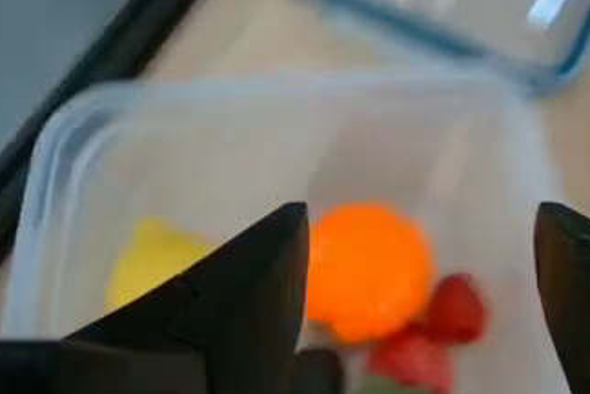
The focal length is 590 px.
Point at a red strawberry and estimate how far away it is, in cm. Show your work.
Pixel: (457, 312)
Edges: (457, 274), (457, 342)
Span in the image = 342 − 274 = 68 px
Real span ≈ 2.4 cm
Distance from the camera = focal length × real span ÷ span in the image = 590 × 2.4 ÷ 68 = 20.8 cm
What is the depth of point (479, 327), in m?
0.215
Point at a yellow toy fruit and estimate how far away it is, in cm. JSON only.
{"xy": [161, 250], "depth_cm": 20.8}
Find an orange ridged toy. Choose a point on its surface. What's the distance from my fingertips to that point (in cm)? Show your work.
Where the fingertips would meet: at (426, 229), depth ≈ 11.0 cm
Orange ridged toy: at (372, 265), depth ≈ 20.8 cm
Forward = object depth − fingertip depth = 20.8 − 11.0 = 9.8 cm
Right of the fingertips ≈ -1.0 cm
Down from the fingertips ≈ 3.0 cm
Straight-line distance = √(forward² + right² + down²) = √(9.8² + (-1.0)² + 3.0²) = 10.3 cm
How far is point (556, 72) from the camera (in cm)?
28.4
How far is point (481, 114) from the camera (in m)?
0.280
